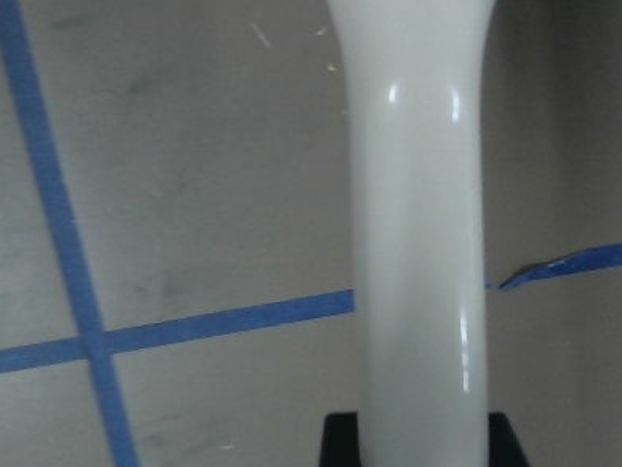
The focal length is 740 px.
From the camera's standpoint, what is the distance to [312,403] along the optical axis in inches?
12.21

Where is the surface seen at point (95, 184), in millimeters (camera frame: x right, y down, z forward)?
(-77, -18, 270)

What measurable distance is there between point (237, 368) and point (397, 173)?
195mm

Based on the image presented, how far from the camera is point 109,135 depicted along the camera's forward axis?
0.264m

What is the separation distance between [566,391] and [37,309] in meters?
0.217

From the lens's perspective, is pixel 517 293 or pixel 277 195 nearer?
pixel 277 195

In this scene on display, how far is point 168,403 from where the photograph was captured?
30.6cm

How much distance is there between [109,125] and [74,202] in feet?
0.104

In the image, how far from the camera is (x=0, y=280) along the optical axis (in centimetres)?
28.2

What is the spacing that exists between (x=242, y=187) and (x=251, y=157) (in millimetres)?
12

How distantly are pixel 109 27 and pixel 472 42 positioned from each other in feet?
0.539

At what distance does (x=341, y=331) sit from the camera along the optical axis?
0.299m

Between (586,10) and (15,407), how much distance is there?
0.863 ft

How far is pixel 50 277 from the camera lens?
0.283 m

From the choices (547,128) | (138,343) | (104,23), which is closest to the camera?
(104,23)

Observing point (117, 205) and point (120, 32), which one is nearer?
point (120, 32)

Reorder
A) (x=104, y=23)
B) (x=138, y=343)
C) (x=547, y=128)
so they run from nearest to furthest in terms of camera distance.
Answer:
(x=104, y=23) < (x=547, y=128) < (x=138, y=343)

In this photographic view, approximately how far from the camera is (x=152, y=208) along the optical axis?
27.5 cm

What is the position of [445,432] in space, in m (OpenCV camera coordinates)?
(0.023, 0.033, 0.125)

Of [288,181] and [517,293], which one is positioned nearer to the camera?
[288,181]

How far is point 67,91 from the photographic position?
25.8 cm

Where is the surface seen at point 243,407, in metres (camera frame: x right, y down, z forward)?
(-0.027, 0.070, 0.309)

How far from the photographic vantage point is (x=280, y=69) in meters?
0.259
